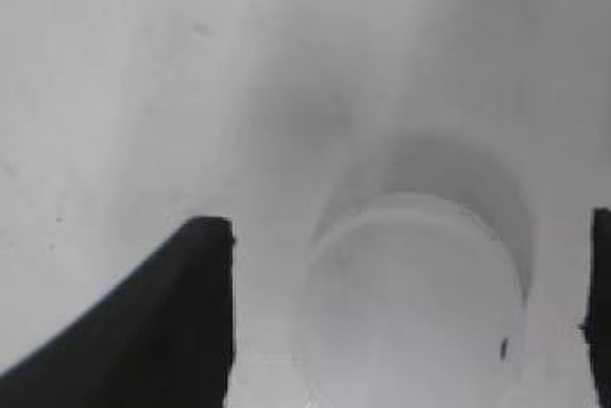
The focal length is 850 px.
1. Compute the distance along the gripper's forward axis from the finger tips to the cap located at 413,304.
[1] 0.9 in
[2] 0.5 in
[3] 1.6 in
[2]
